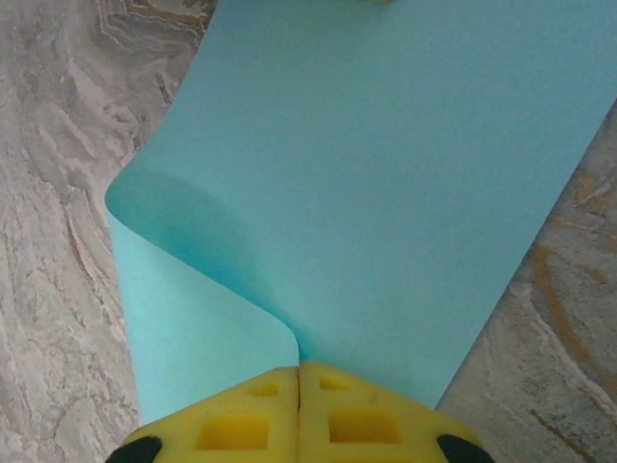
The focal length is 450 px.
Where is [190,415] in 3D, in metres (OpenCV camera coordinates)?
(-0.019, 0.029, 0.071)

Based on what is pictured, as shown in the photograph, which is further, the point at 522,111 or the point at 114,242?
the point at 114,242

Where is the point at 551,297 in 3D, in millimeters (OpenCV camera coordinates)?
(44, 12, 83)

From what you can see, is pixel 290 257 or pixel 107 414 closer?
pixel 290 257

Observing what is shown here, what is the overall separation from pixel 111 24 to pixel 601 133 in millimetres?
141

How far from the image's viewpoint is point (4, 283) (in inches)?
6.14

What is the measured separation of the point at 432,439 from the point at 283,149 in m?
0.07

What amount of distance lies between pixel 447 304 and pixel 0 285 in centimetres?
15.4

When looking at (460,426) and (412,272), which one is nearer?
(460,426)

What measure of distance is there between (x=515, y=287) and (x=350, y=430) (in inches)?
1.60

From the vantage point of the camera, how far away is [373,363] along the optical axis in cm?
9.4

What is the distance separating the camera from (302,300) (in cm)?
10.2

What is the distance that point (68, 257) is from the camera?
5.57 inches

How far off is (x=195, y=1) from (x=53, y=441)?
141mm

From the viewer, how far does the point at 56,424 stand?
138 millimetres

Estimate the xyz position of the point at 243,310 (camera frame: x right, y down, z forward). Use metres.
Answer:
(-0.016, 0.019, 0.107)

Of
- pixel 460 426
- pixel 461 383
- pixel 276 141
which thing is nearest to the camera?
pixel 460 426

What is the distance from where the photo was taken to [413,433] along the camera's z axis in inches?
2.57

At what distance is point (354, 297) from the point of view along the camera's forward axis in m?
0.10

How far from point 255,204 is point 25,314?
0.322ft

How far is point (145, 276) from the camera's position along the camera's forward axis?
12.1 centimetres

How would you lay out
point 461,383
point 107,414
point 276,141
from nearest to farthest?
point 461,383 → point 276,141 → point 107,414

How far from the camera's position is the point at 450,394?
0.292 feet
